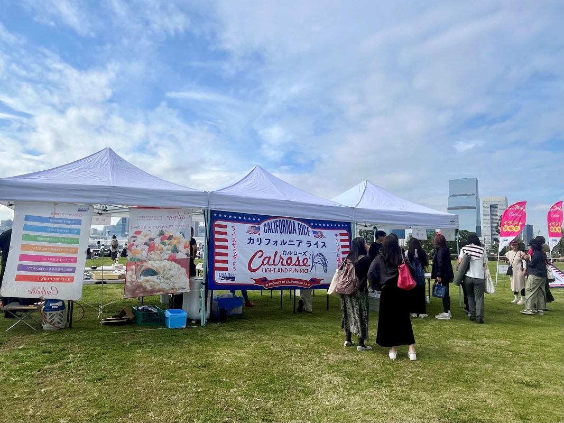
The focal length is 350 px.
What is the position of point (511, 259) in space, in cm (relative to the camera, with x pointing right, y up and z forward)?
(610, -127, 934)

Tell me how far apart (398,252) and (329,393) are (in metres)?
1.71

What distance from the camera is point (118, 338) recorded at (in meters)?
4.72

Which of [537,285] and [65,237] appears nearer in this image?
[65,237]

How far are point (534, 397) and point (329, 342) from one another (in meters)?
2.31

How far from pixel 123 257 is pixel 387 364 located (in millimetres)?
19337

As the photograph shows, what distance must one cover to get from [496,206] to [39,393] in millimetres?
67250

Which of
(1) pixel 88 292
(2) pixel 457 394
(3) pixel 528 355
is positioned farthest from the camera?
(1) pixel 88 292

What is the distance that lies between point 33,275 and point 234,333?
2.92m

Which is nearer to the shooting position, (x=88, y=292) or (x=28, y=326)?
(x=28, y=326)

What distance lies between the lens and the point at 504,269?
42.5ft

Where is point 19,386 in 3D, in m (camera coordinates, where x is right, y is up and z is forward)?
(-2.36, -1.57, 3.16)

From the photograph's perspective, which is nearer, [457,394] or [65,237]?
[457,394]

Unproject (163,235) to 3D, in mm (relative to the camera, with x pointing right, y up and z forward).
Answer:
(-1855, -368, 5504)

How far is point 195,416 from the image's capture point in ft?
8.82

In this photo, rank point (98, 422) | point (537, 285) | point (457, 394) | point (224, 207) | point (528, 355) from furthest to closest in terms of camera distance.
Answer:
1. point (537, 285)
2. point (224, 207)
3. point (528, 355)
4. point (457, 394)
5. point (98, 422)

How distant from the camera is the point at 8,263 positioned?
4.82 metres

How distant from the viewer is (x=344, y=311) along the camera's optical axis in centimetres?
466

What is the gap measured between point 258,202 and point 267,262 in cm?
108

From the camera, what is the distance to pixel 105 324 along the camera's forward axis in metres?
5.47

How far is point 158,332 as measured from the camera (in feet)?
16.8

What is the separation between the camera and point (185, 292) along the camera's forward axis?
225 inches

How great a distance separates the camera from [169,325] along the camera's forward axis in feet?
17.7
